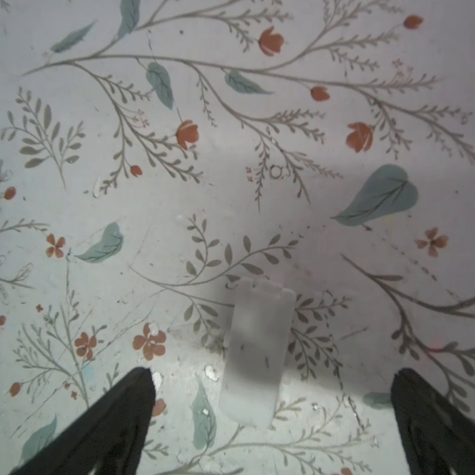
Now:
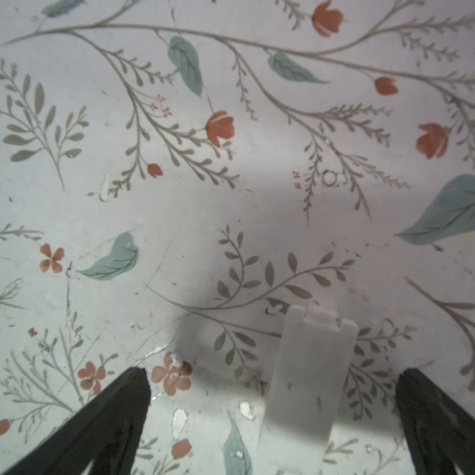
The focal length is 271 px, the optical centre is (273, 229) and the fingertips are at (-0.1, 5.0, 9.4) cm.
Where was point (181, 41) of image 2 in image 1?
[156, 65]
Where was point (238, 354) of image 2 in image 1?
[203, 323]
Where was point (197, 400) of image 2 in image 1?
[170, 364]
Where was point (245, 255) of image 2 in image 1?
[208, 238]
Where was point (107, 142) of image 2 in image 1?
[99, 150]
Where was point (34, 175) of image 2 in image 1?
[42, 178]
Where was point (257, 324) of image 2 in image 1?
[219, 297]
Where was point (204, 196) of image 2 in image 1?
[175, 190]
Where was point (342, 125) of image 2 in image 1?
[285, 127]
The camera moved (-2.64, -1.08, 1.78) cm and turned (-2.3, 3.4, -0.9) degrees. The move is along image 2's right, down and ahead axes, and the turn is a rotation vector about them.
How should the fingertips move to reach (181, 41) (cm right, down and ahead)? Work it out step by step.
In image 1: (156, 65)
Lens distortion: small
Corrected for the turn = (156, 65) rotated by (2.3, -3.4, 0.9) degrees = (136, 43)
Shift in x = 136 - 181 = -45 px
Pixels from centre = 136 - 273 = -137 px
Depth = (focal length * move right - pixels from centre * move ahead) / shift = (271 * (-2.64) - (-137) * 1.78) / (-45) = (-715.44 - (-243.86)) / (-45) = -471.58 / (-45) = 10.5 cm
Right of the camera: about -3.6 cm
Down from the camera: about -6.9 cm
From the fingertips = (right, down, depth) - fingertips = (-3.6, -6.9, 10.5) - (-0.1, 5.0, 9.4) = (-3.5, -11.9, 1.1) cm
Is that point where the fingertips would close? no
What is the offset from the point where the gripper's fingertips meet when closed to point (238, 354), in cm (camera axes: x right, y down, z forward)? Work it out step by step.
In image 1: (203, 323)
Lens distortion: small
Corrected for the turn = (203, 323) rotated by (2.3, -3.4, 0.9) degrees = (185, 311)
Shift in x = 185 - 238 = -53 px
Pixels from centre = 185 - 273 = -88 px
Depth = (focal length * move right - pixels from centre * move ahead) / shift = (271 * (-2.64) - (-88) * 1.78) / (-53) = (-715.44 - (-156.64)) / (-53) = -558.8 / (-53) = 10.5 cm
Right of the camera: about -1.4 cm
Down from the camera: about 4.5 cm
From the fingertips = (right, down, depth) - fingertips = (-1.4, 4.5, 10.5) - (-0.1, 5.0, 9.4) = (-1.3, -0.5, 1.1) cm
Is that point where the fingertips would close? maybe
